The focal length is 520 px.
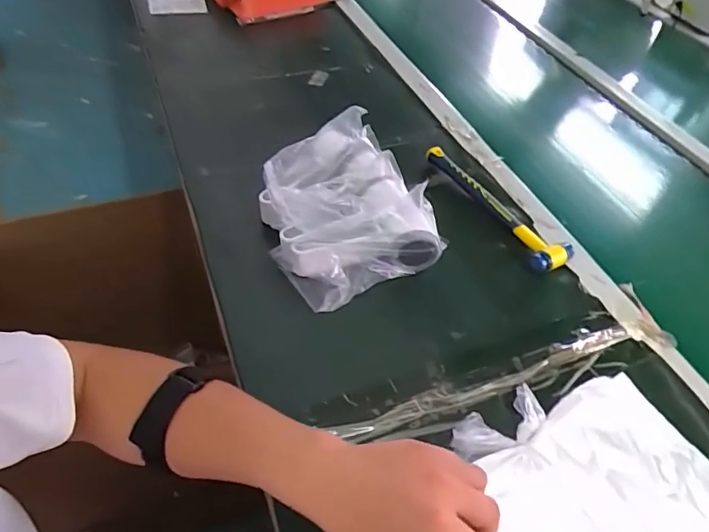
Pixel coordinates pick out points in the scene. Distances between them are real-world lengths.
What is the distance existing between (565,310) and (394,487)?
346 millimetres

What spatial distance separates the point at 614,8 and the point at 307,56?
3.887 feet

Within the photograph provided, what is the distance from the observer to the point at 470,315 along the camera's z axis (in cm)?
56.2

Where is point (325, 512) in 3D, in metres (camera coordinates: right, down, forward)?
(-0.019, 0.156, 0.326)

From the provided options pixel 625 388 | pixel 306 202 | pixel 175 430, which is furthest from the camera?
pixel 306 202

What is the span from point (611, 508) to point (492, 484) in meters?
0.09

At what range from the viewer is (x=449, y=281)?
59.9 cm

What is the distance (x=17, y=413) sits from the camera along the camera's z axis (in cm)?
32.3

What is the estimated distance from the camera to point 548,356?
53.2 centimetres

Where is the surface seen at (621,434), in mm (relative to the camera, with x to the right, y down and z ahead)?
(214, 134, 412)

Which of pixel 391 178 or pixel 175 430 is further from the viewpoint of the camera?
pixel 391 178

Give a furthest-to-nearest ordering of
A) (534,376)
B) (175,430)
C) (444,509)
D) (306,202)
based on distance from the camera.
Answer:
(306,202) → (534,376) → (175,430) → (444,509)

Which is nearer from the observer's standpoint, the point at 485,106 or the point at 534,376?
the point at 534,376

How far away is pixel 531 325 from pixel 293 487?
335mm

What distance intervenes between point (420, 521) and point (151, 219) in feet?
2.50

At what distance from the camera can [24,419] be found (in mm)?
325

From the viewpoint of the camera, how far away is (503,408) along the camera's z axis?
47.7 centimetres

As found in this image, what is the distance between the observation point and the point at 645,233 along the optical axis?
189.7cm

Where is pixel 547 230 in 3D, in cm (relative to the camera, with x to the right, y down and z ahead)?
(25.1, -4.7, 67.0)

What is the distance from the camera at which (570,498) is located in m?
0.38

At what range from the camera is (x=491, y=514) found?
1.117 ft

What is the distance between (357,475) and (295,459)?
4.3 cm

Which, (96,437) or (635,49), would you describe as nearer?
(96,437)
